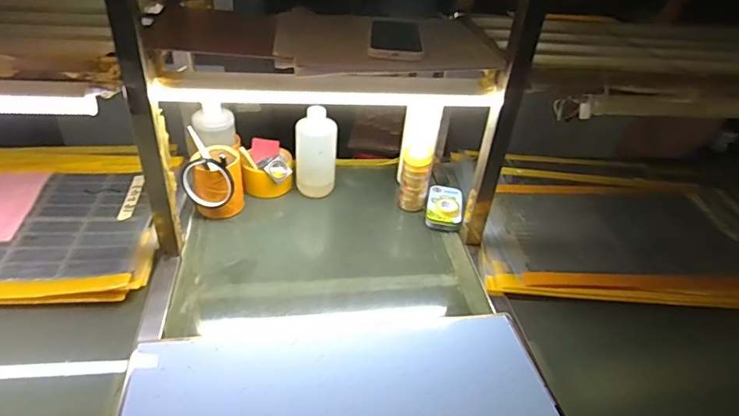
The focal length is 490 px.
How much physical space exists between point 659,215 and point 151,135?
0.95m

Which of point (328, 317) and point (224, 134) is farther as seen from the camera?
point (224, 134)

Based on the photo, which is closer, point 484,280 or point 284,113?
point 484,280

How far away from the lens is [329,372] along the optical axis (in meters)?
0.62

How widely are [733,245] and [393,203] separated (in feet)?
2.13

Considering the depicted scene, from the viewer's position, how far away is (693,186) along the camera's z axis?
3.617ft

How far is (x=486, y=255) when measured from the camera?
85.1 cm

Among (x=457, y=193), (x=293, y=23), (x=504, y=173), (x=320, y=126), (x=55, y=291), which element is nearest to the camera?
(x=55, y=291)

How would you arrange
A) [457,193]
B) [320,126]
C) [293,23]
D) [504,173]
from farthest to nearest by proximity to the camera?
[504,173] > [457,193] > [320,126] > [293,23]

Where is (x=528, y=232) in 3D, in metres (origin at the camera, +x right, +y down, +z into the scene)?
(0.292, 0.045, 0.907)

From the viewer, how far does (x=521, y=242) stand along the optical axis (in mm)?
890

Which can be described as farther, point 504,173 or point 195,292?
point 504,173

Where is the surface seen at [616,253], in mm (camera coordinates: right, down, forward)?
(434, 80, 872)

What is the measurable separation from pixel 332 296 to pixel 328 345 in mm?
110

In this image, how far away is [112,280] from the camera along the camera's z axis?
2.242 ft

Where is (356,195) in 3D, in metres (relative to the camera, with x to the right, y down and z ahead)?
(-0.026, -0.025, 0.965)

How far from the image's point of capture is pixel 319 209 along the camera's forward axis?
0.94 metres

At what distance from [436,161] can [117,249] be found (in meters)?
0.66

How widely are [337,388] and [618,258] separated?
0.56 meters

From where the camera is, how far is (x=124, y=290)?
67.8 centimetres

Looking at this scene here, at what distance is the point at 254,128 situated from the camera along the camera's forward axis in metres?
0.89

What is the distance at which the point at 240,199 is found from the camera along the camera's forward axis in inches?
34.77

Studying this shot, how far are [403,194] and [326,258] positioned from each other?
0.665 feet
